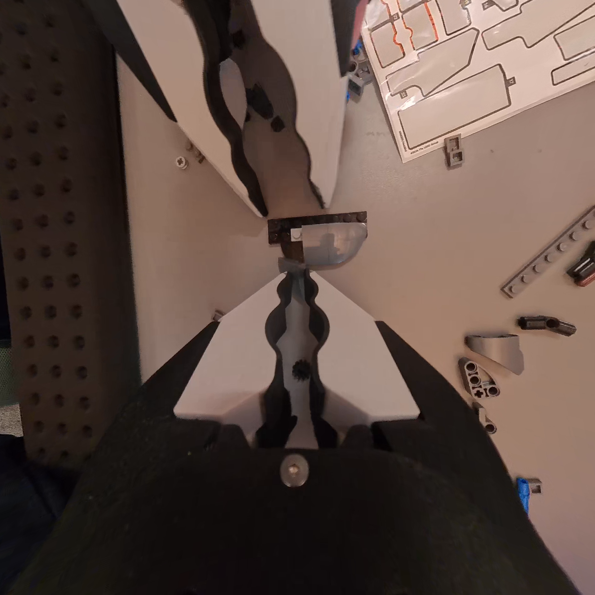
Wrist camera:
Need the closer of pixel (536, 226) and pixel (116, 99) to the camera. Use a full sentence. Comparing pixel (536, 226) with pixel (116, 99), the nearer to the camera is pixel (536, 226).
How far is pixel (333, 372) from where the picture was taken in centimeters? Use a full sentence. The depth of pixel (333, 372) is 7.5 centimeters.
10 centimeters — is pixel (48, 321) closer than that to the camera? Nope
Which of pixel (1, 410) and pixel (421, 320) is at the greater distance from the camera? Use a full sentence. Of pixel (1, 410) and pixel (421, 320), the one sitting further away is pixel (1, 410).
Report the depth value at pixel (173, 390). [centimeters] Use a full sentence. The scene depth at pixel (173, 390) is 6.9 centimeters.
